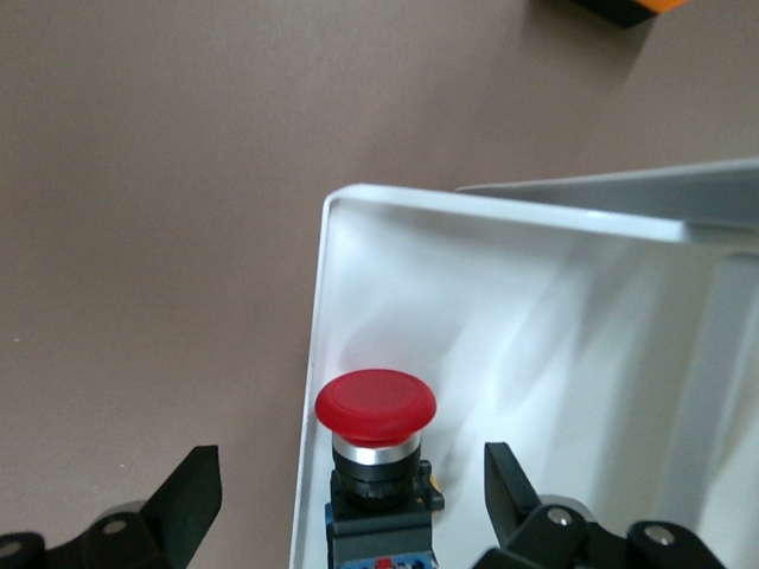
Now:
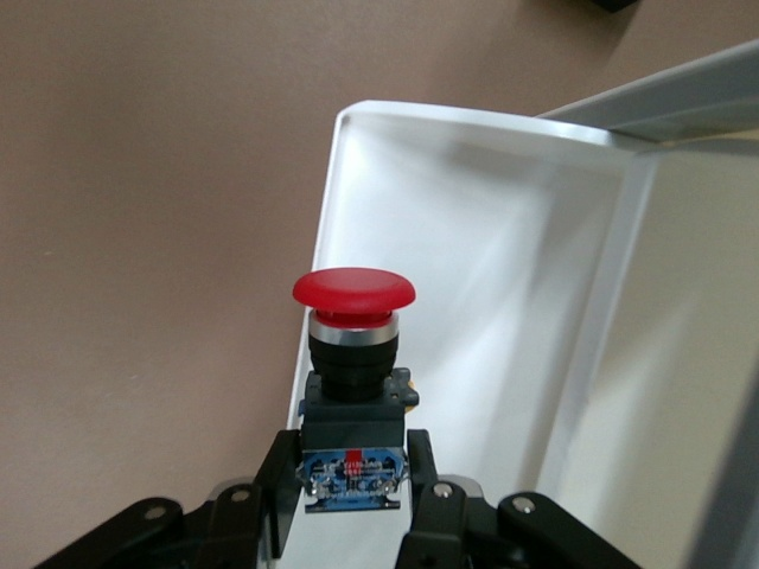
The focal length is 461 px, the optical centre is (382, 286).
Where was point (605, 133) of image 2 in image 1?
[671, 219]
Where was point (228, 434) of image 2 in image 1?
[231, 517]
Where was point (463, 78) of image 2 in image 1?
[464, 113]
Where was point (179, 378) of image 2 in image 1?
[172, 462]
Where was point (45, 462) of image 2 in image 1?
hidden
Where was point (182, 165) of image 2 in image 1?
[157, 233]
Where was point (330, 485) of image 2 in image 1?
out of view
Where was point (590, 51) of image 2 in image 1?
[602, 73]
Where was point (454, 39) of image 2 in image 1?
[452, 71]
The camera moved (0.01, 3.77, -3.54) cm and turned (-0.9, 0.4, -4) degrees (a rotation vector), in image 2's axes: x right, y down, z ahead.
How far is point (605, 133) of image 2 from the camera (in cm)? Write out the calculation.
Same point in image 1: (671, 219)
Lens distortion: small
With the camera's turn undone = (671, 219) rotated by (0.9, -0.4, 4) degrees = (671, 232)
Shift in y = 232 − 133 = 99 px
Pixels from centre = 232 − 286 = -54 px
Depth = (focal length × move down − pixels from centre × move ahead) ÷ shift = (461 × 3.77 − (-54) × (-3.54)) ÷ 99 = (1737.97 − 191.16) ÷ 99 = 1546.81 ÷ 99 = 15.6 cm
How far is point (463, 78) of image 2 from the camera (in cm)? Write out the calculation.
Same point in image 1: (464, 113)
Lens distortion: small
With the camera's turn undone = (464, 113) rotated by (0.9, -0.4, 4) degrees = (473, 111)
Shift in y = 111 − 78 = 33 px
Pixels from centre = 111 − 286 = -175 px
Depth = (focal length × move down − pixels from centre × move ahead) ÷ shift = (461 × 3.77 − (-175) × (-3.54)) ÷ 33 = (1737.97 − 619.5) ÷ 33 = 1118.47 ÷ 33 = 33.9 cm
